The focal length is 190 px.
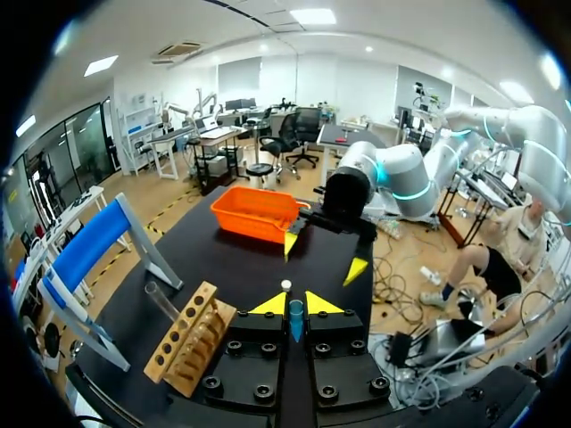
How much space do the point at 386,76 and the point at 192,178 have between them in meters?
5.03

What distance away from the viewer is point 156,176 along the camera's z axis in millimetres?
2847

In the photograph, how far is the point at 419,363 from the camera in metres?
0.66

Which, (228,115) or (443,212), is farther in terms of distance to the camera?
(228,115)

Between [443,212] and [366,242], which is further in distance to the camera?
[443,212]

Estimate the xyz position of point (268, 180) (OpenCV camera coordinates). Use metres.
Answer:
(-0.359, -0.592, 2.568)

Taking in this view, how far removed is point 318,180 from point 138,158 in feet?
13.25

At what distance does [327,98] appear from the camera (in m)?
4.11

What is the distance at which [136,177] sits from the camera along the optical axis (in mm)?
2904

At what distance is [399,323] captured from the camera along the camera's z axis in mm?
1043

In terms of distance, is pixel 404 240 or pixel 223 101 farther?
pixel 223 101

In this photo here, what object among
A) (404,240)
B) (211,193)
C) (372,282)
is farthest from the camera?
(404,240)

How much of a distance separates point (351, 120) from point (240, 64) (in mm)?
3929

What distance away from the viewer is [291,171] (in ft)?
9.17

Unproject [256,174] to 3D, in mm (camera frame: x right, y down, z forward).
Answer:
(-412, -526, 1961)

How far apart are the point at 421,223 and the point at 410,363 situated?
171.7 cm

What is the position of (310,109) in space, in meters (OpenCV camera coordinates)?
(0.277, -1.988, 2.869)

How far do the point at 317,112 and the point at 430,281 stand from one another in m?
2.98

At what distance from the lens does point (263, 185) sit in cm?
241.6

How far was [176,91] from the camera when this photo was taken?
3.42 meters

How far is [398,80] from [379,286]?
16.416 feet

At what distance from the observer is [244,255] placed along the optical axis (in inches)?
20.49

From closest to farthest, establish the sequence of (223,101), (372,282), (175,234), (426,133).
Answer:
1. (372,282)
2. (175,234)
3. (426,133)
4. (223,101)
